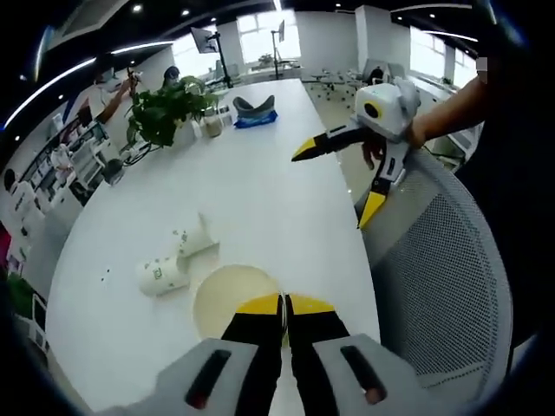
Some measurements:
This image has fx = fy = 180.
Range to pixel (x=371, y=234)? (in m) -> 0.329m.
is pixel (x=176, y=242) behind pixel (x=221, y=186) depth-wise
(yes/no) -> No.
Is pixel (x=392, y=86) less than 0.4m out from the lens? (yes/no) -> Yes.
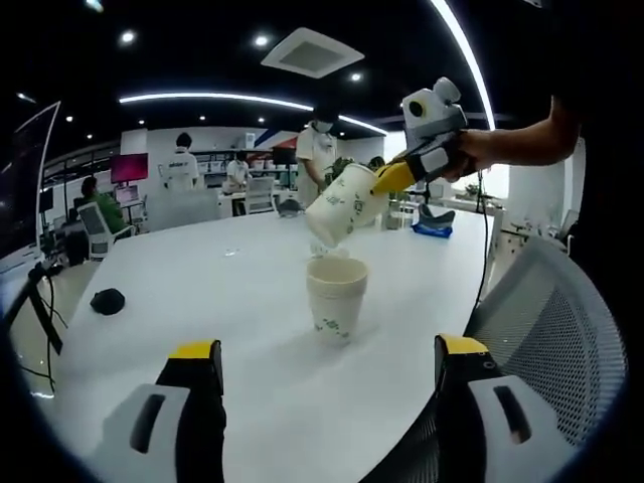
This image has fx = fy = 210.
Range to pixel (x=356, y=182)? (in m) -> 0.225m.
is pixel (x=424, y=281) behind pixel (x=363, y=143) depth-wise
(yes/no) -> No.
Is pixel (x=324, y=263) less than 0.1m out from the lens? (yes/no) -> No.
